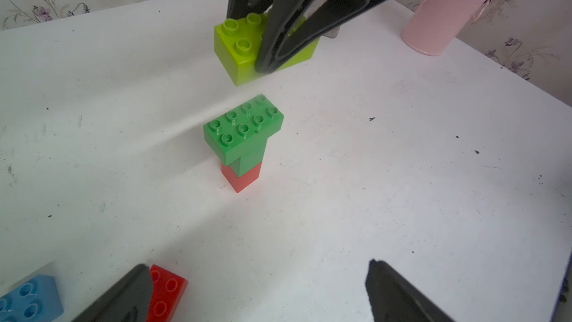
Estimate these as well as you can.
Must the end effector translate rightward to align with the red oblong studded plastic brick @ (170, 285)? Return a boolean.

False

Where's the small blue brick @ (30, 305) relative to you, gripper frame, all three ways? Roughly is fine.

175 mm to the left, 88 mm down, 37 mm forward.

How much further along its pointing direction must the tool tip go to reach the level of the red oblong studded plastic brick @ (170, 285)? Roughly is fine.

Around 57 mm.

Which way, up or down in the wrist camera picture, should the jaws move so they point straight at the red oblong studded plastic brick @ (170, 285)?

Down.

